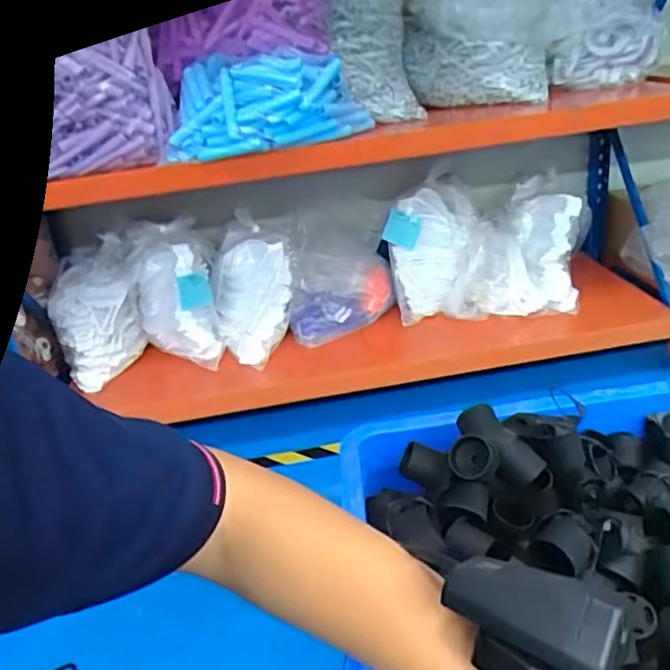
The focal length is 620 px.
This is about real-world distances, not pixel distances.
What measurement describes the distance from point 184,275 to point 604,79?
124.4cm

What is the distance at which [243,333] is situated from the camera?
178.0 cm

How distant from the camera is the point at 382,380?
172.8 centimetres

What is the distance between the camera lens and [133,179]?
134.6cm

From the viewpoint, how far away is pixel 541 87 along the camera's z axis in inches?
63.82

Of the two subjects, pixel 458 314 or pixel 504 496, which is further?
pixel 458 314

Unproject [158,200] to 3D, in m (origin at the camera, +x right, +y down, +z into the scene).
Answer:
(-0.496, -0.379, 1.753)

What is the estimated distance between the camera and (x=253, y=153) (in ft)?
4.39

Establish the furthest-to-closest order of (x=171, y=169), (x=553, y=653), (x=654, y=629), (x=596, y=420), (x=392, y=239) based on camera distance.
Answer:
1. (x=392, y=239)
2. (x=171, y=169)
3. (x=596, y=420)
4. (x=654, y=629)
5. (x=553, y=653)

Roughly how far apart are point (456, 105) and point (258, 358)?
33.52 inches

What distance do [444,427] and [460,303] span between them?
1.33 m

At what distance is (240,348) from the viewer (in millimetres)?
1787

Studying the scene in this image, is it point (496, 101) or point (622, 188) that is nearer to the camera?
point (496, 101)

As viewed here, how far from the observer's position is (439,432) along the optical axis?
1.826 feet

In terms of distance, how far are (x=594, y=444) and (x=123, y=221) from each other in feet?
5.12

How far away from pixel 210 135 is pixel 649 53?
1120 mm

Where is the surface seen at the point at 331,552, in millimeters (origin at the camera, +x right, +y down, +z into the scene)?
(-2, 110, 315)

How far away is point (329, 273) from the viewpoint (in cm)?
181.1

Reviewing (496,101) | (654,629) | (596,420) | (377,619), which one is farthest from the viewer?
(496,101)

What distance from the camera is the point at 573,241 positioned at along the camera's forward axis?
1.83m

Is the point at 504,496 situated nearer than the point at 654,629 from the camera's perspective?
No

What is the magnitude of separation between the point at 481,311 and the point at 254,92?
924mm

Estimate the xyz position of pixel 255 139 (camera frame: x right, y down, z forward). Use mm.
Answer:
(-167, -411, 1311)
